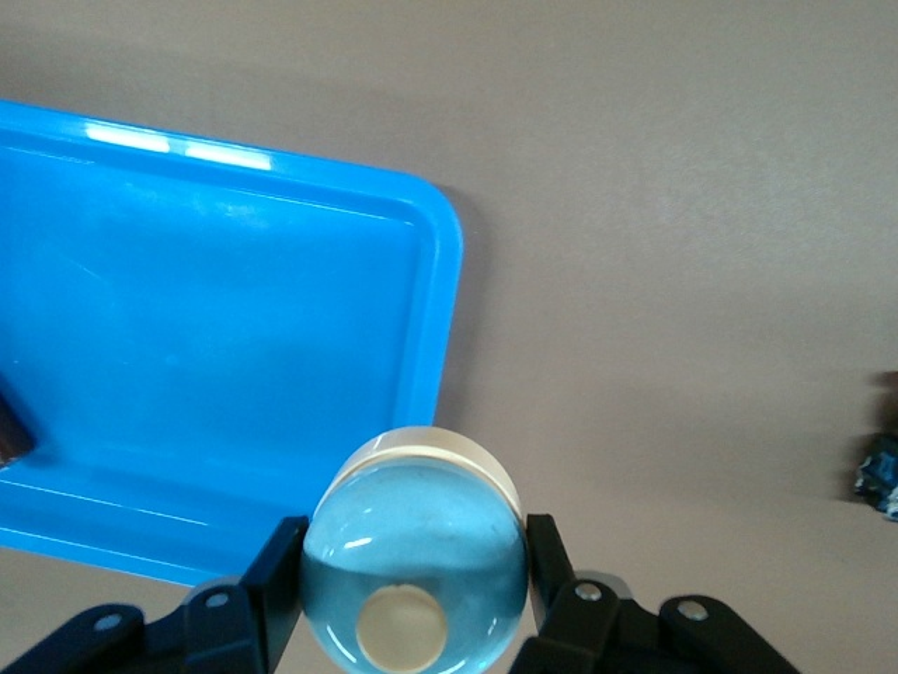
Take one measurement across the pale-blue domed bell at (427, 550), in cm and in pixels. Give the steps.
Actual size ~ 5.5 cm
Opposite edges: (303, 550), (525, 550)
Apparent size = 525 - 303 = 222 px
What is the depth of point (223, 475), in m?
0.345
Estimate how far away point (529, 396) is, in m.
0.320
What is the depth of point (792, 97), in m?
0.276
